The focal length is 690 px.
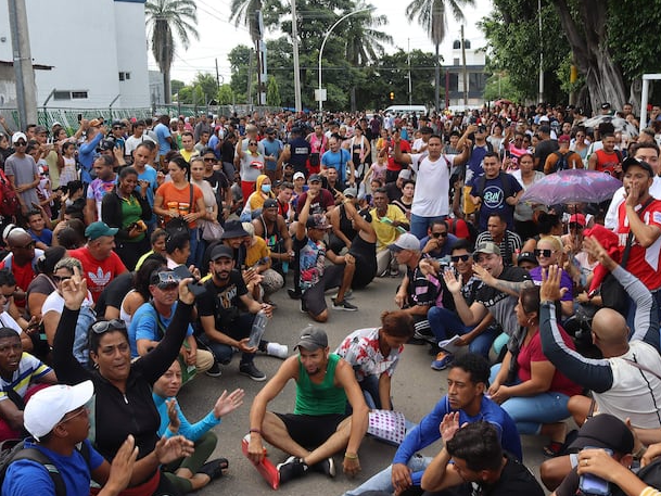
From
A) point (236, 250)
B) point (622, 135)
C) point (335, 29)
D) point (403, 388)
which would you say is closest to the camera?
point (403, 388)

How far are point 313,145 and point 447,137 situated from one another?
5150 millimetres

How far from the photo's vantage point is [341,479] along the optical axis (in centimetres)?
489

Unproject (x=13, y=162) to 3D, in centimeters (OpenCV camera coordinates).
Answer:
(-447, -121, 969)

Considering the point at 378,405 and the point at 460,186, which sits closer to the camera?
the point at 378,405

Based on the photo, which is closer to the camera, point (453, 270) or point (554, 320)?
point (554, 320)

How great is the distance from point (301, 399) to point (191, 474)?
987 mm

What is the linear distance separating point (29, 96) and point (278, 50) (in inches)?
1952

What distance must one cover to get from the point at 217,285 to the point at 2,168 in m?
5.19

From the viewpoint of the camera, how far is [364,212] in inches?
392

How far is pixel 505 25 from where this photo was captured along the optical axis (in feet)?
91.3

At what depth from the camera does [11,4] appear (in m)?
12.1

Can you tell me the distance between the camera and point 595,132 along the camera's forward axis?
12323mm

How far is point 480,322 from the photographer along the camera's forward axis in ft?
21.8

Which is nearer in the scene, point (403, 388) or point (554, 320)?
point (554, 320)

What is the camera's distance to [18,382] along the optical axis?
176 inches

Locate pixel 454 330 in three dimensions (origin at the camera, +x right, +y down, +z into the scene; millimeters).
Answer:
(1269, 847, 7037)

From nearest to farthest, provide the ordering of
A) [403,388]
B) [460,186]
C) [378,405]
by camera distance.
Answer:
[378,405] → [403,388] → [460,186]

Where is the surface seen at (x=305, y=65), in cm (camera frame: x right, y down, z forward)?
(-218, -1590, 6010)

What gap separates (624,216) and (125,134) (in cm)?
1181

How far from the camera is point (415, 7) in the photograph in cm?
6857

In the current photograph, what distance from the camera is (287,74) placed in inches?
2343

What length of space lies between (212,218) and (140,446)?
5.11m
